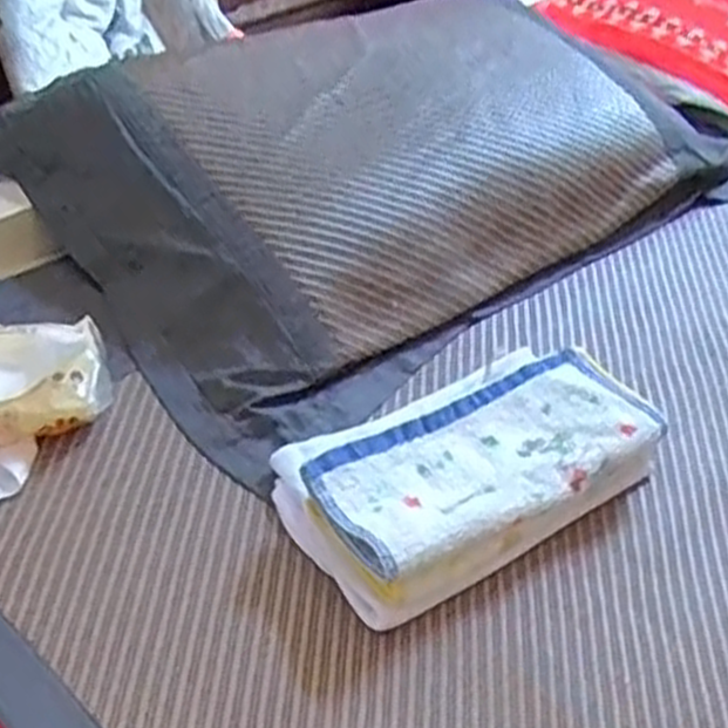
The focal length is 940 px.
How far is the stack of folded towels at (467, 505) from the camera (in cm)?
65.5
